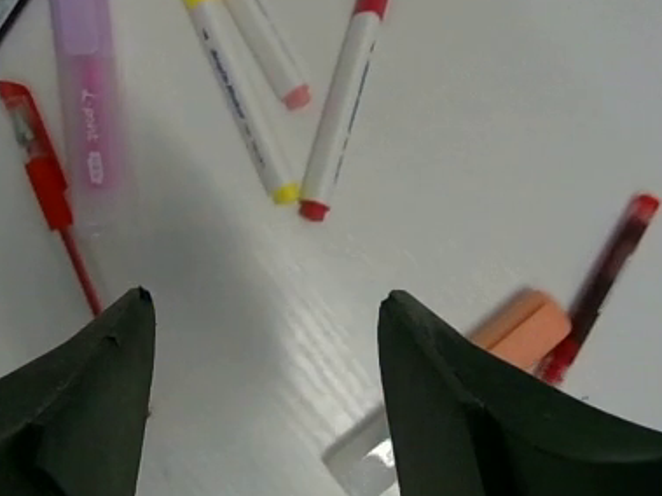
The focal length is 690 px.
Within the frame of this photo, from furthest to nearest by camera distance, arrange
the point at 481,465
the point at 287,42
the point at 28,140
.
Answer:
the point at 287,42 > the point at 28,140 > the point at 481,465

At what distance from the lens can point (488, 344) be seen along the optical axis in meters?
0.292

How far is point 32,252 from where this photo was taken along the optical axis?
272mm

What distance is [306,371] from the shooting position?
29.0cm

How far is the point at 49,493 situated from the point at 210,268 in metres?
0.209

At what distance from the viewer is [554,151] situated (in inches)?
12.33

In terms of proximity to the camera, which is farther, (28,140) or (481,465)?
(28,140)

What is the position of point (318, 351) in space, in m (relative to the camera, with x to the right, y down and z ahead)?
(-0.006, 0.043, 0.291)

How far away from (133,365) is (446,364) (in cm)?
5.6

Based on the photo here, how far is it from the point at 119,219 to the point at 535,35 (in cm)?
20.2

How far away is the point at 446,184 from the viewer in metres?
0.304

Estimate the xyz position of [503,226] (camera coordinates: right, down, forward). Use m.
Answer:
(0.075, -0.010, 0.308)

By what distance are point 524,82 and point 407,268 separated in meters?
0.100

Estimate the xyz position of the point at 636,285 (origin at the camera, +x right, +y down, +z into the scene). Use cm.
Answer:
(13.6, 1.6, 31.7)

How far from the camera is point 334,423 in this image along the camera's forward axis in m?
0.291

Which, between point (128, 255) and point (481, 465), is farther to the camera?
point (128, 255)

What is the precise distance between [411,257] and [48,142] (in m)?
0.160

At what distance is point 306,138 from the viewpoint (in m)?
0.293

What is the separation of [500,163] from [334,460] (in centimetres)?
14.6

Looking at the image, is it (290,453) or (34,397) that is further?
(290,453)

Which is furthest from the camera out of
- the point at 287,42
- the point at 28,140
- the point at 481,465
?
the point at 287,42

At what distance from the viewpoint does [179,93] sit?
0.285 meters

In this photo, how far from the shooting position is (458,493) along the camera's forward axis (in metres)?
0.090
